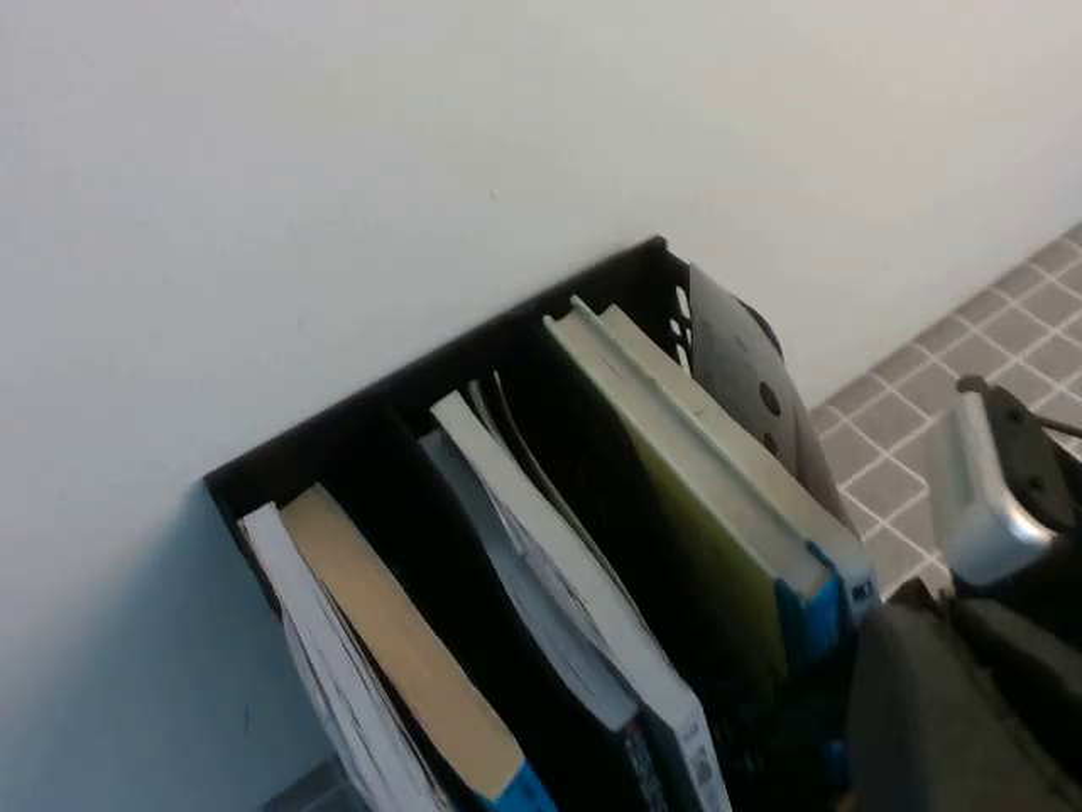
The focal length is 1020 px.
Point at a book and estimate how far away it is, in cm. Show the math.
Position in the image: (562, 562)
Opposite edges: (566, 616), (615, 585)
Size in the image = √((615 − 566)² + (616 − 585)²) = 58 px
Physical size ≈ 2.2 cm
Depth = focal length × physical size ÷ size in the image = 1020 × 2.2 ÷ 58 = 38.7 cm
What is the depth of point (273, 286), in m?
0.413
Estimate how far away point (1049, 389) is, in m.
0.834
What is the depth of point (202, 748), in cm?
58.0
